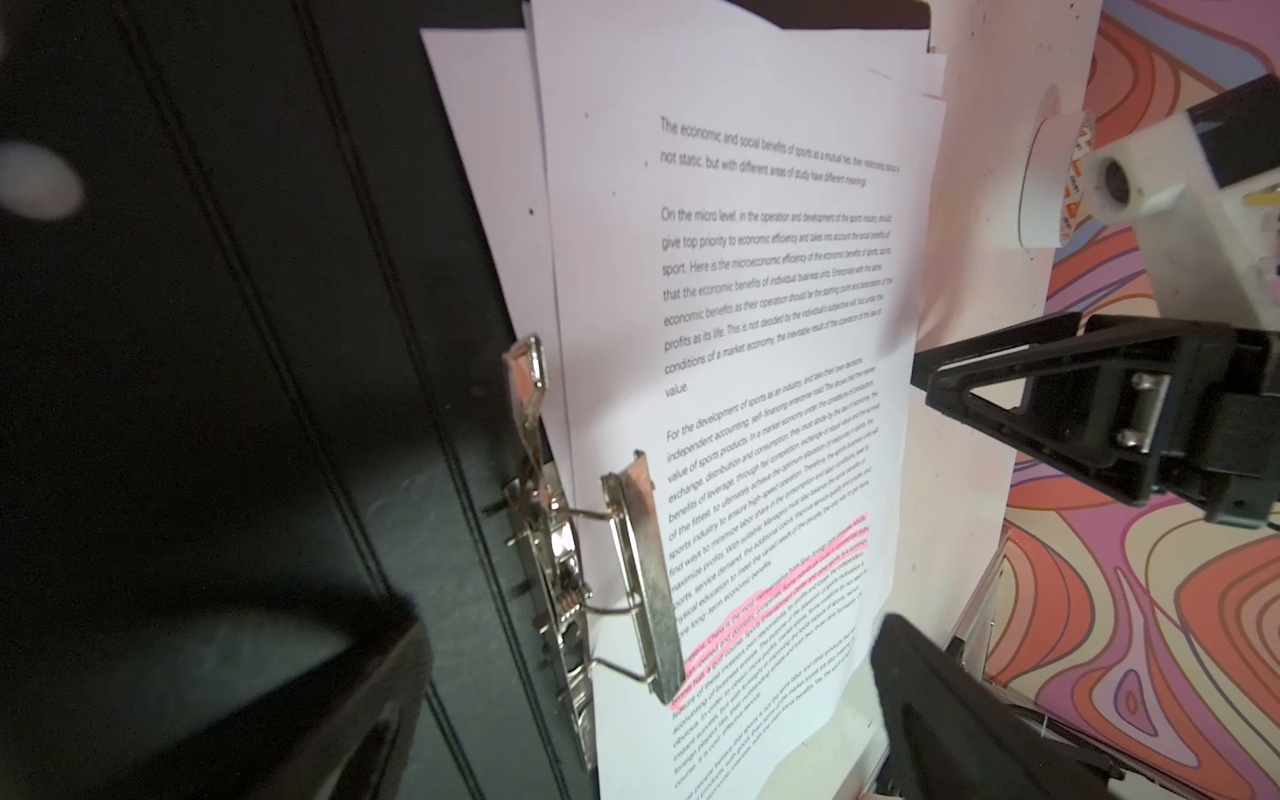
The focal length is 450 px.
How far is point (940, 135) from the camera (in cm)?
22.5
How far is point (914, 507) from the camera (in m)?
0.312
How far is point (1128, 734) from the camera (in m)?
0.603
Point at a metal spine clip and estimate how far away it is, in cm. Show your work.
Pixel: (540, 512)
Opposite edges: (521, 559), (660, 535)
Size in pixels = √((660 − 521)² + (559 − 535)²) = 141 px
Actual size ≈ 3.5 cm
Distance = focal length × actual size ÷ size in pixels = 450 × 3.5 ÷ 141 = 11.2 cm
